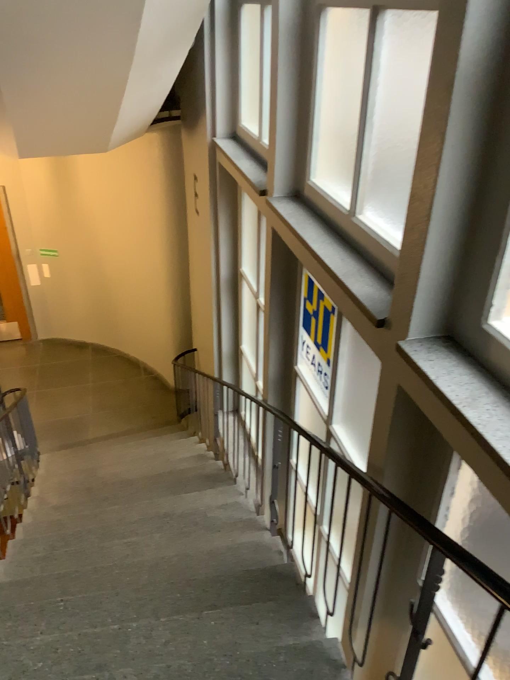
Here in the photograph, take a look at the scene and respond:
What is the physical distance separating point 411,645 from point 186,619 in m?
1.28

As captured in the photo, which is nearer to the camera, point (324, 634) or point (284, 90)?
point (324, 634)

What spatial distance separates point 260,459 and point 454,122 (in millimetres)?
3032

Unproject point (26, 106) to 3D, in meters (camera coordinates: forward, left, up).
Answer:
(3.73, 1.51, 1.50)

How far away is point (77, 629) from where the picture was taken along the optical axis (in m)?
2.53

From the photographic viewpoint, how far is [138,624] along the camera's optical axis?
8.26 ft

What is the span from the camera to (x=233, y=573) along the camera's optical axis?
2902 millimetres

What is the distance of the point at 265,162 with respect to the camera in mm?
3770

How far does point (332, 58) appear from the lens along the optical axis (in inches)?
109

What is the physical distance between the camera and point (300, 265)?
11.2 feet

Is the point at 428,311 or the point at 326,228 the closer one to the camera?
the point at 428,311

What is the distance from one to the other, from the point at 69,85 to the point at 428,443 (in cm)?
297

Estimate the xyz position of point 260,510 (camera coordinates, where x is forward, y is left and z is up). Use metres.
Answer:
(3.82, -0.04, -1.20)

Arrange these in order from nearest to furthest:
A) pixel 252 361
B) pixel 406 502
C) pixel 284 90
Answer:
pixel 406 502
pixel 284 90
pixel 252 361

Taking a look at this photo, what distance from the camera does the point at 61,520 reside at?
12.9 ft

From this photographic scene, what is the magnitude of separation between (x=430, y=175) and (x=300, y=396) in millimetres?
2384

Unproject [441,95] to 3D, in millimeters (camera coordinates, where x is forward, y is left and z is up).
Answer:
(1562, -518, 656)

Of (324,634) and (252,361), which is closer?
(324,634)

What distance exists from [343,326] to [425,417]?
98 cm

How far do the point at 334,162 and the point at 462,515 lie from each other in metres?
1.75

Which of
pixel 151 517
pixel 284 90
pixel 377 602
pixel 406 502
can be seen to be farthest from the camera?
pixel 151 517

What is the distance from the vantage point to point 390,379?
2.05 metres

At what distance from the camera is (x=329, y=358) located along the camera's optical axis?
3215 millimetres
